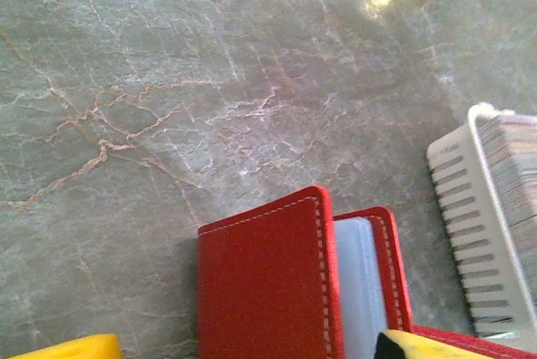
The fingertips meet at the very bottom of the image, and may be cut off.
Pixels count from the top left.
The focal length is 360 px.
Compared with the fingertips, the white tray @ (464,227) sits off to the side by 148 millimetres to the right.
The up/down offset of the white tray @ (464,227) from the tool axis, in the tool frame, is 38 millimetres down.
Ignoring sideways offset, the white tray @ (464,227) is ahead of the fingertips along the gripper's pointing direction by 147 millimetres.
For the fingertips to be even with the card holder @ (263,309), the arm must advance 20 millimetres.
